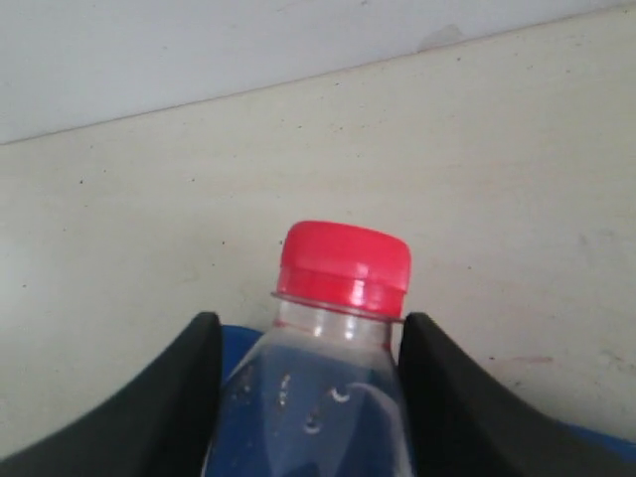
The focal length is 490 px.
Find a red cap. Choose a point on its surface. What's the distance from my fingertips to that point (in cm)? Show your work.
Where the fingertips would meet: at (314, 349), depth ≈ 12.0 cm
Red cap: at (343, 260), depth ≈ 9.6 cm
Ahead = object depth - fingertip depth = 9.6 - 12.0 = -2.4 cm
Right of the fingertips ≈ 0.6 cm
Down from the fingertips ≈ -2.4 cm
Straight-line distance = sqrt(ahead^2 + right^2 + down^2) = sqrt((-2.4)^2 + 0.6^2 + (-2.4)^2) = 3.4 cm
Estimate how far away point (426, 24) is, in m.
0.187
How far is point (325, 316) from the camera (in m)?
0.097
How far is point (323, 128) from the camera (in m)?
0.214
